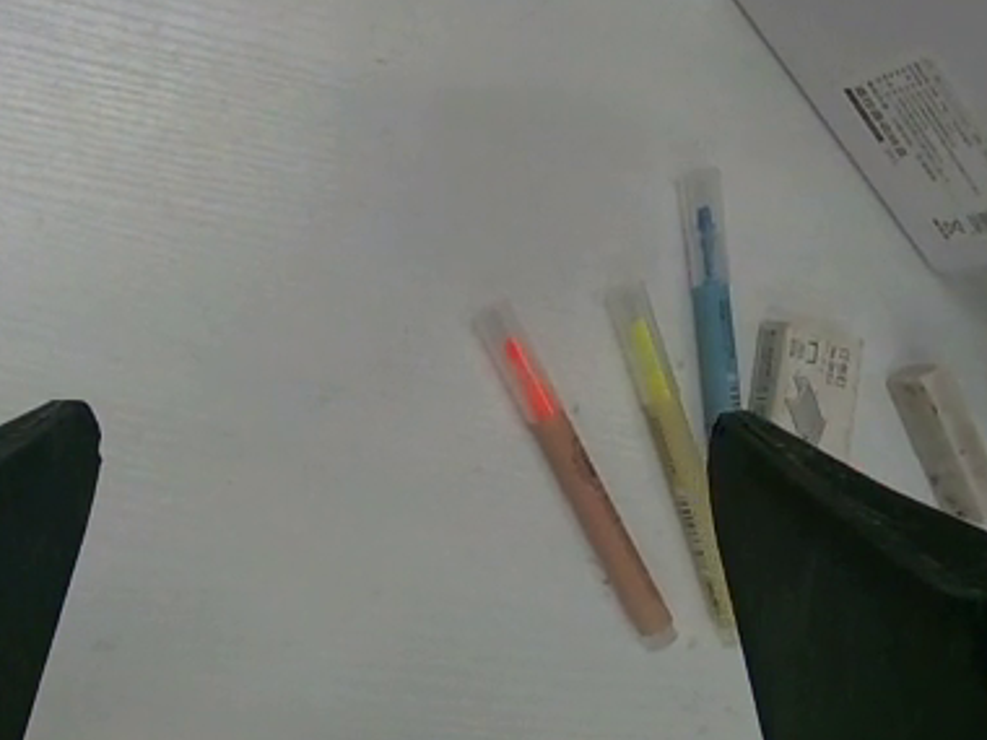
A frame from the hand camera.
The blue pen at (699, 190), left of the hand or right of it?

right

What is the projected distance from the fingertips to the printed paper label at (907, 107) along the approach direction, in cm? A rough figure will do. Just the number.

17

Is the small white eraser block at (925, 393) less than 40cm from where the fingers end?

Yes

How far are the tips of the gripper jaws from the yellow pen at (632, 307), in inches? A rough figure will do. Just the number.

7

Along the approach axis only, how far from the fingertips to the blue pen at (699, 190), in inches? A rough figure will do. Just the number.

6

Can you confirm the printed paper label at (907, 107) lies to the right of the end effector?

Yes

